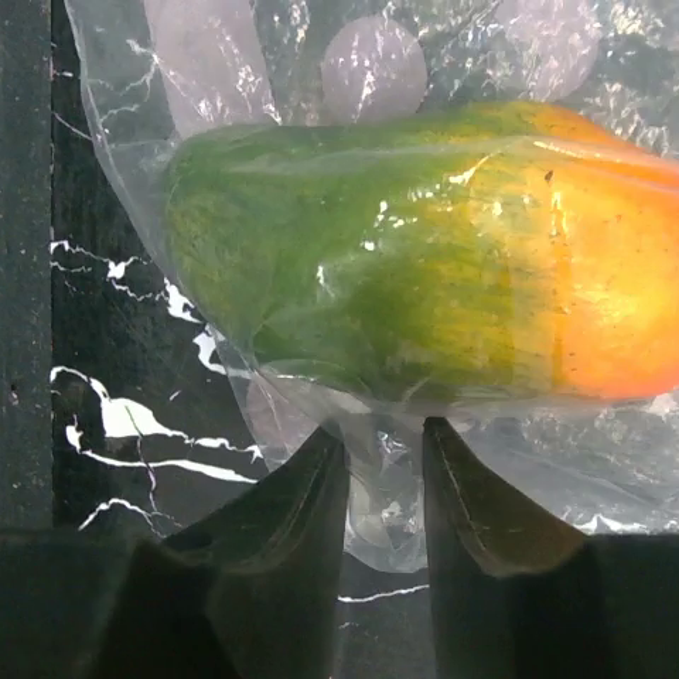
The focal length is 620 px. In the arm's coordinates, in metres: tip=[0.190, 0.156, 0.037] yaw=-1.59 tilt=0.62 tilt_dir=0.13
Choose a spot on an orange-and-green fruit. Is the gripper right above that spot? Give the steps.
Orange-and-green fruit: at (437, 262)
Going straight down, the gripper lands at: (383, 424)
Error right in the image ≈ 0.013 m
Error up in the image ≈ 0.042 m
Image right, in the arm's axes = (cos(yaw), sin(yaw)) = (cos(-1.59), sin(-1.59)) = (-0.019, -1.000)
Image up, in the arm's axes = (-sin(yaw), cos(yaw)) = (1.000, -0.019)
Move = error right × image right + error up × image up = 0.013 × (-0.019, -1.000) + 0.042 × (1.000, -0.019) = (0.042, -0.014) m
Target = tip + move = (0.190, 0.156) + (0.042, -0.014) = (0.232, 0.142) m
Distance to move = √(0.042² + (-0.014)²) = 0.044 m
Lined up (within 0.02 m)? 0.044 ≥ 0.02, so no
